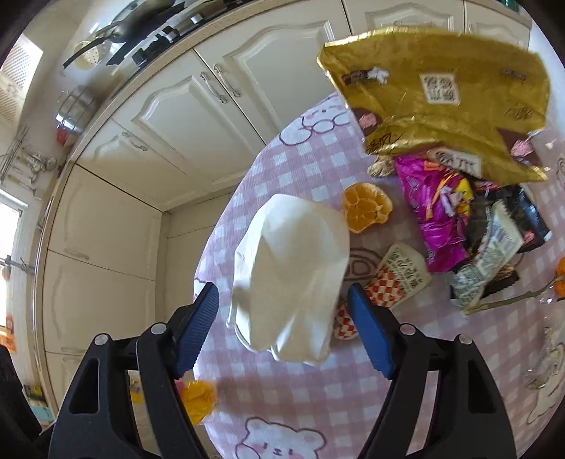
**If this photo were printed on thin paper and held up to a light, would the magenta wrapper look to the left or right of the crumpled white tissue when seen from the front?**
Right.

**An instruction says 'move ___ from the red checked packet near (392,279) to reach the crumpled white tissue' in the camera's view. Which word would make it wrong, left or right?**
Right.

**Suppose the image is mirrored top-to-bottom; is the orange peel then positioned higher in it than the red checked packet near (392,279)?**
No.

